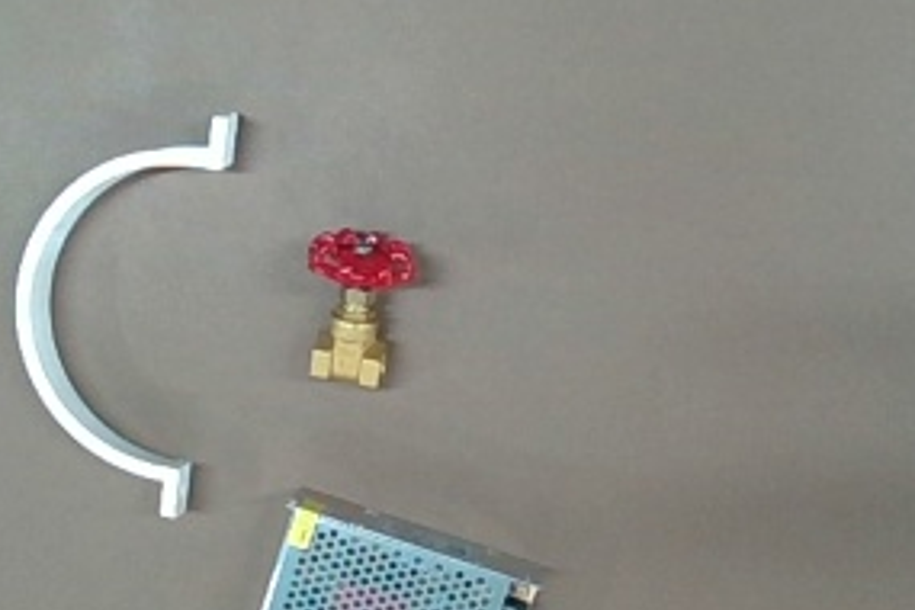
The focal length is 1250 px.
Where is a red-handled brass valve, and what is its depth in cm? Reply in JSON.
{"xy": [367, 261], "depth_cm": 58.7}
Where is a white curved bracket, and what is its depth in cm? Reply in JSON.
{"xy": [210, 158], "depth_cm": 60.0}
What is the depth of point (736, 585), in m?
0.641
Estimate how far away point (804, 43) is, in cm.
60.3
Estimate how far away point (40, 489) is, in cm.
63.9
